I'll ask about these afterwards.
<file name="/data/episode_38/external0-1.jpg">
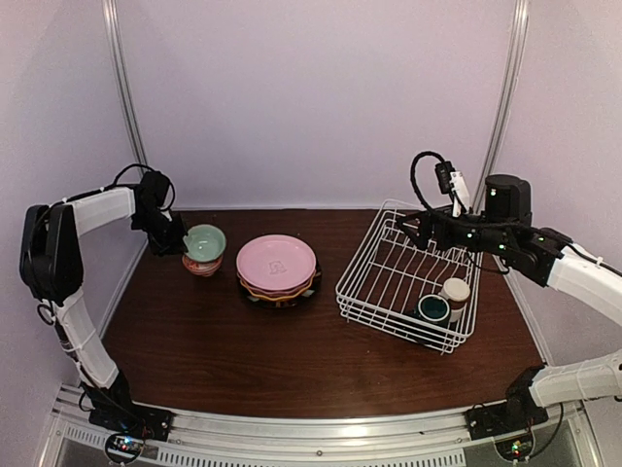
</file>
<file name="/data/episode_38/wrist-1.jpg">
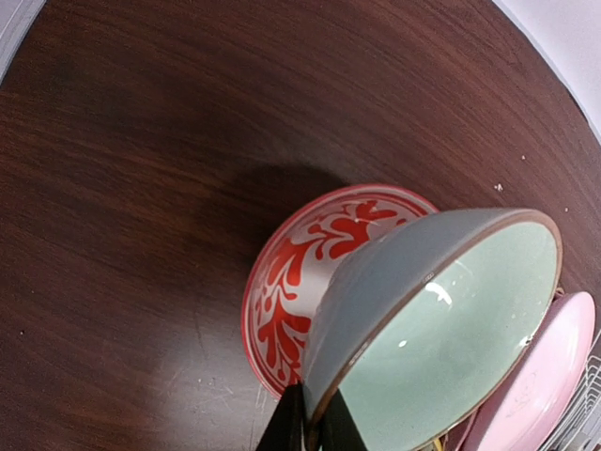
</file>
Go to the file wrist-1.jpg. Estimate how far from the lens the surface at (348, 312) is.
7.5 cm
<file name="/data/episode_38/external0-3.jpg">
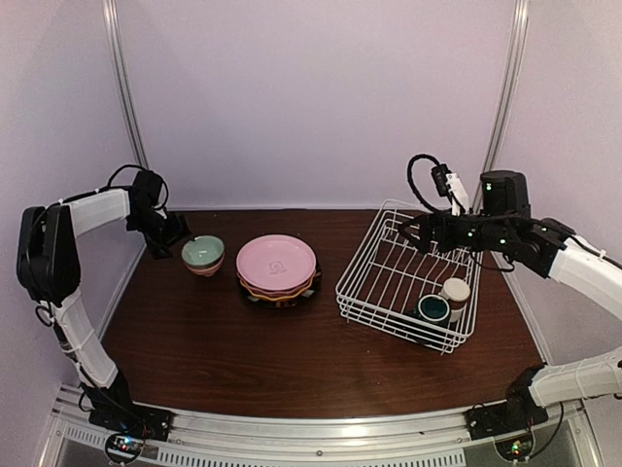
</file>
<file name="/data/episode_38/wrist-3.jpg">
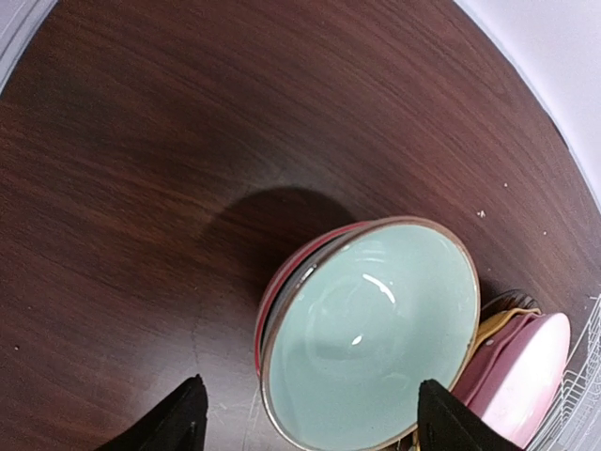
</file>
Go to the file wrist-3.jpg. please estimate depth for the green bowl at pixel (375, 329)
16.9 cm
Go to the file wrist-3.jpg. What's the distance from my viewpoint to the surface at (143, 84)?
14.6 cm
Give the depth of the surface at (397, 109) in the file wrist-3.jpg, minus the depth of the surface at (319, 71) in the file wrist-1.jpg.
3.4 cm
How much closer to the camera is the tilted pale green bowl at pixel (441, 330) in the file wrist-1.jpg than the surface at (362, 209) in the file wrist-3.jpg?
7.3 cm
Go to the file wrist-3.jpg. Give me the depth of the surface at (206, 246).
17.1 cm
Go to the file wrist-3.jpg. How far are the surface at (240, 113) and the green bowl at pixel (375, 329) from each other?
14.4 cm
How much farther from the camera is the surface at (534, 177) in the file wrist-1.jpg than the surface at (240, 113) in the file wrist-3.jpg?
7.9 cm
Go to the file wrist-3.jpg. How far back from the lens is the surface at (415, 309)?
16.3 cm
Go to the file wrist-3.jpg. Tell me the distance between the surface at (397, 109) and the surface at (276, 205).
11.2 cm
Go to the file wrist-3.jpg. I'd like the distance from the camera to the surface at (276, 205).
18.4 cm
